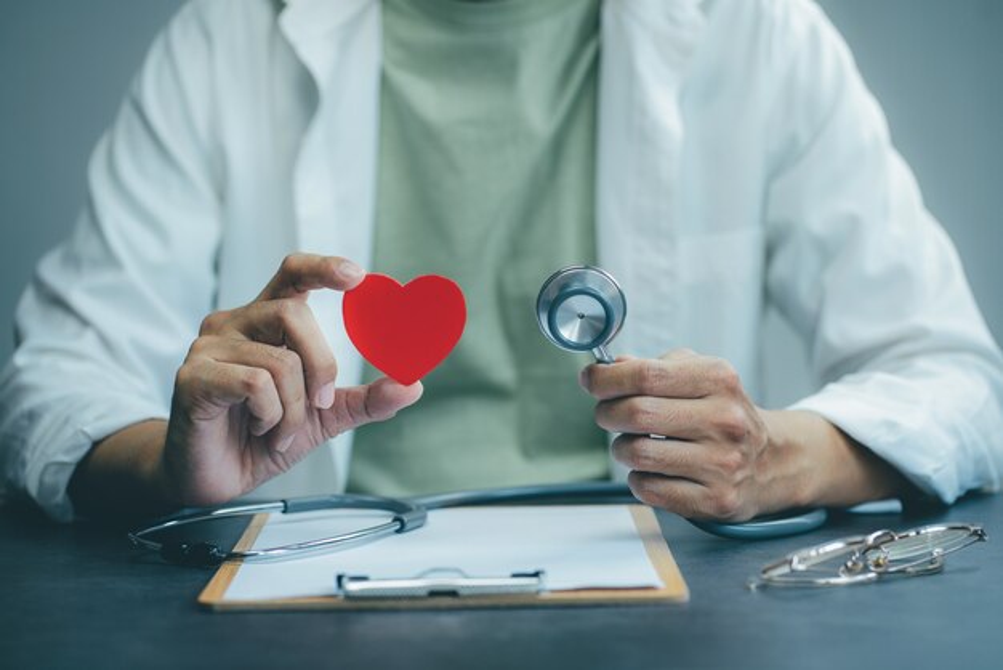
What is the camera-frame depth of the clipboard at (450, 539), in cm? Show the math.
Edges: (207, 582), (682, 573)
Real size across the line of sight ≈ 32.0 cm
Size in the image = √((682 - 207)² + (582 - 573)²) = 475 px
Focal length ≈ 1200 px
Depth = focal length · real size / size in the image = 1200 · 32.0 / 475 = 80.8 cm
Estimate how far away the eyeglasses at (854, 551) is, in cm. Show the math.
Edges: (759, 572), (985, 540)
Real size across the line of sight ≈ 17.0 cm
Size in the image = √((985 - 759)² + (572 - 540)²) = 228 px
Depth = focal length · real size / size in the image = 1200 · 17.0 / 228 = 89.5 cm
